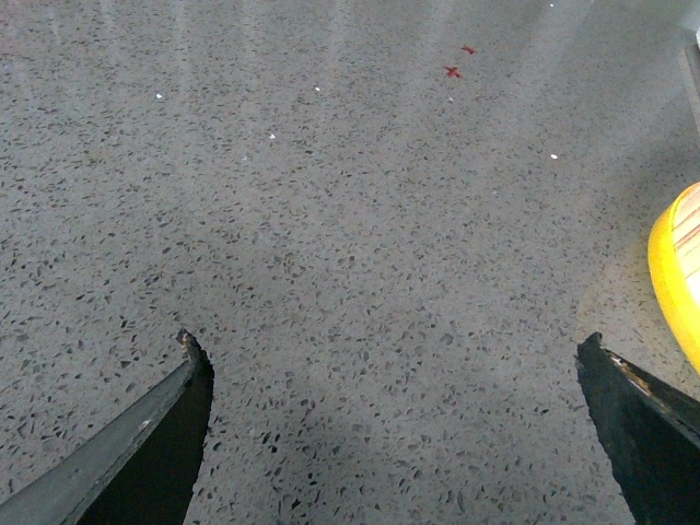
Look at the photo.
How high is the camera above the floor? The lens's height over the floor is 14.2 centimeters.
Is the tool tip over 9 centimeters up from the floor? no
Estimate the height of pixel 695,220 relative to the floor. Measured up from the floor, pixel 695,220 is at 3.0 centimeters.
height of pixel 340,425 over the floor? Measured up from the floor, pixel 340,425 is at 0.0 centimeters.
